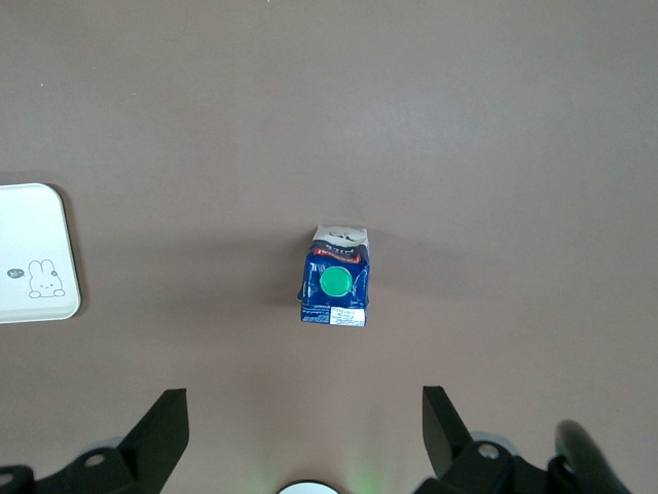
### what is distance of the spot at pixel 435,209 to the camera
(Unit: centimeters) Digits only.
60.9

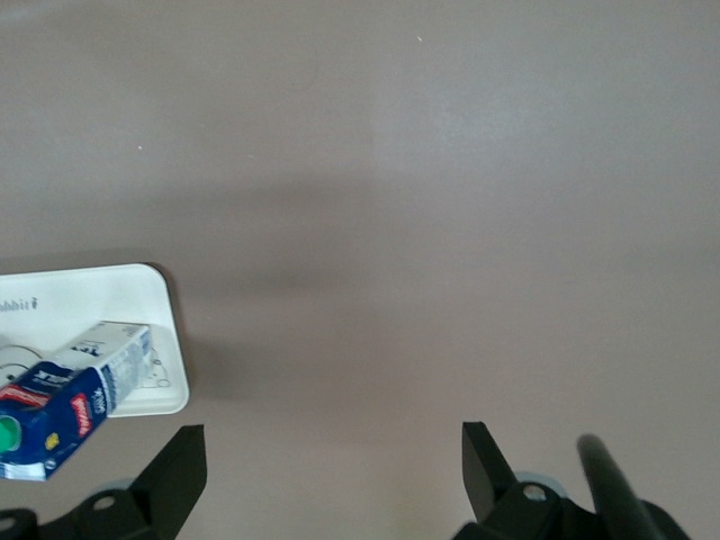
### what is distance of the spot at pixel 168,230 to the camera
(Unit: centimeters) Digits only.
56.2

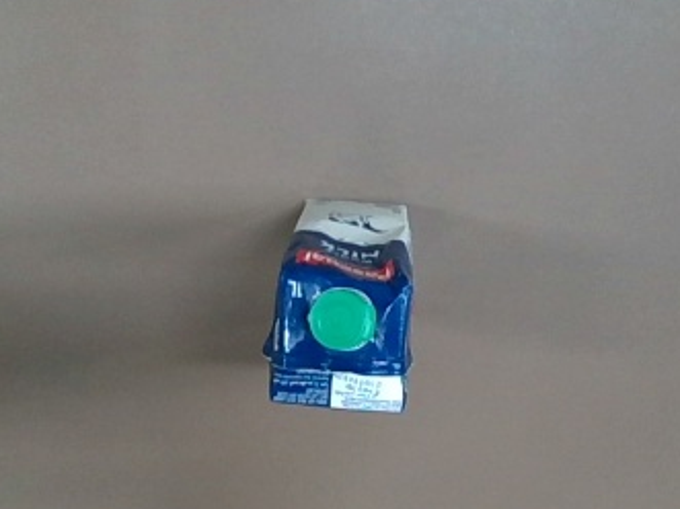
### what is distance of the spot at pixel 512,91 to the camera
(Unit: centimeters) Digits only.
57.8

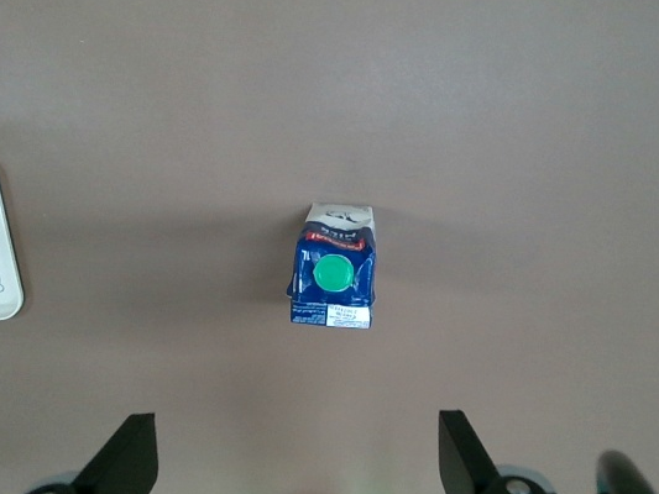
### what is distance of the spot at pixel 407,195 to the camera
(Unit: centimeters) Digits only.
59.7

